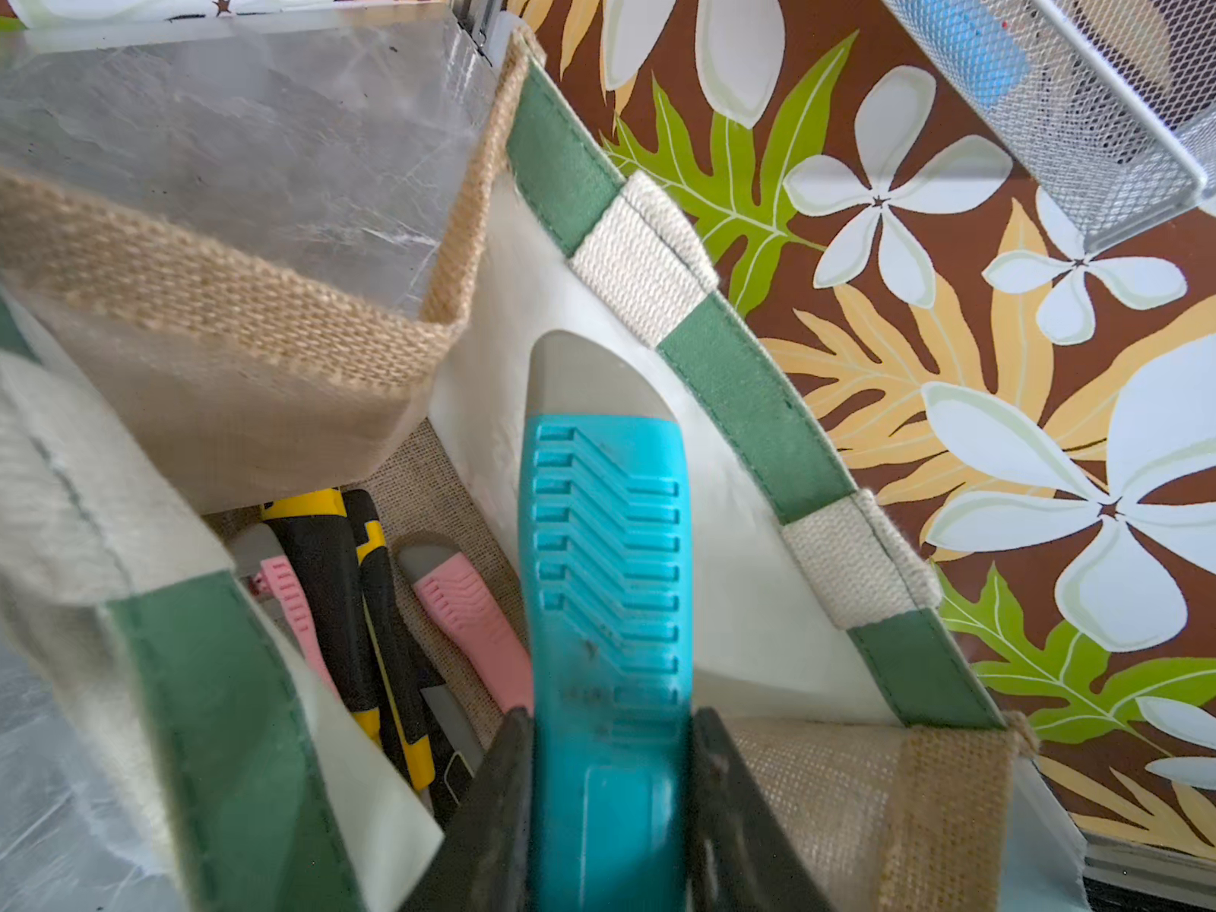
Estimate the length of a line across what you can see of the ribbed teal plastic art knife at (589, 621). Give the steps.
True size ≈ 2.8 cm
Edge pixels: (529, 622), (691, 620)
Size in the image = sqrt((691 - 529)^2 + (622 - 620)^2) = 162 px
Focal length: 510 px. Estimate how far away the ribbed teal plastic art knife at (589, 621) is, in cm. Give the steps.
Depth = focal length * true size / size in the image = 510 * 2.8 / 162 = 8.8 cm
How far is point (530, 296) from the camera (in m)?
0.179
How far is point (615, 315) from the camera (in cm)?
16.9
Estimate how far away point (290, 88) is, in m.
0.363
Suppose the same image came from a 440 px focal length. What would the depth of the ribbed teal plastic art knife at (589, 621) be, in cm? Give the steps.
Depth = focal length * true size / size in the image = 440 * 2.8 / 162 = 7.6 cm
